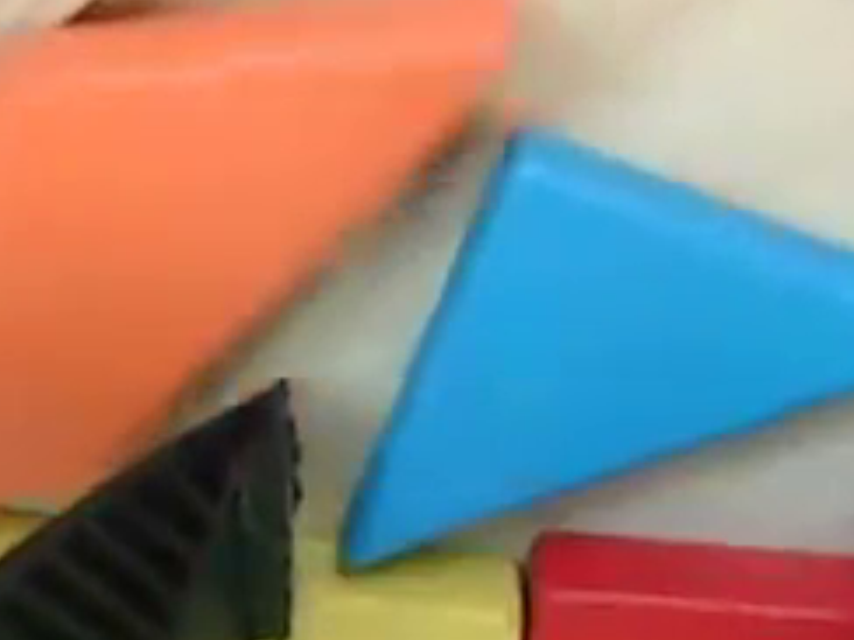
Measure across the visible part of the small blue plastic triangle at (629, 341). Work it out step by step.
Actual span ≈ 2.4 cm
Endpoints: (557, 135), (669, 455)
Span in the image = √((669 - 557)² + (455 - 135)²) = 339 px
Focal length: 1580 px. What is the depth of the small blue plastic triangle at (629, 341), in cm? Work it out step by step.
Distance = focal length × actual span / span in the image = 1580 × 2.4 / 339 = 11.2 cm
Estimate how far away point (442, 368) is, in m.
0.110
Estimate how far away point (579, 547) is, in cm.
12.0
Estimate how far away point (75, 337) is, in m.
0.110
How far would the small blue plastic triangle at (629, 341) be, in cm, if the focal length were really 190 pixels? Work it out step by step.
Distance = focal length × actual span / span in the image = 190 × 2.4 / 339 = 1.3 cm
